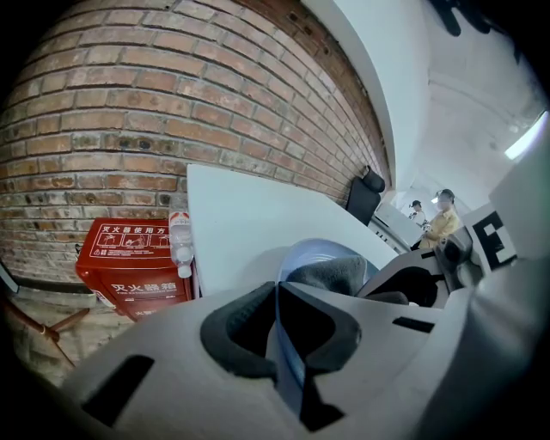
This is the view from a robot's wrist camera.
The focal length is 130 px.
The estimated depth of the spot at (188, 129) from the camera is 288 mm.
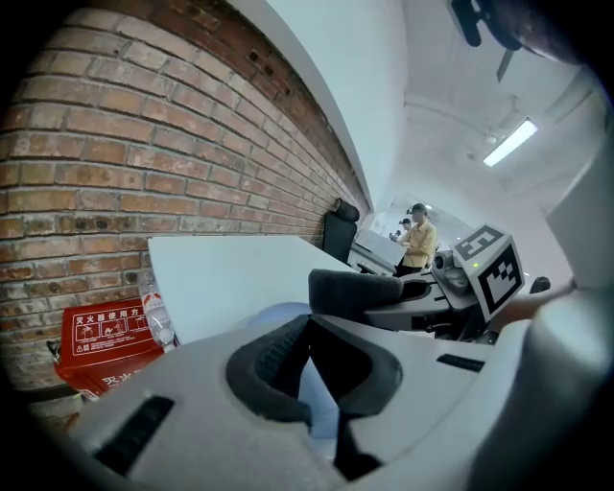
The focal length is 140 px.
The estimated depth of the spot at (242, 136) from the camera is 398 mm.
